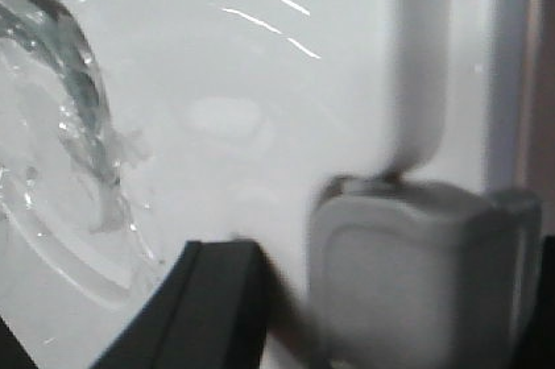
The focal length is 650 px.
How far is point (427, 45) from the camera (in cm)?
8.6
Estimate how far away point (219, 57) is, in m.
0.11
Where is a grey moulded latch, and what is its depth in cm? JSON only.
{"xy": [422, 268], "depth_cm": 8.1}
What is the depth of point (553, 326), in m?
0.09
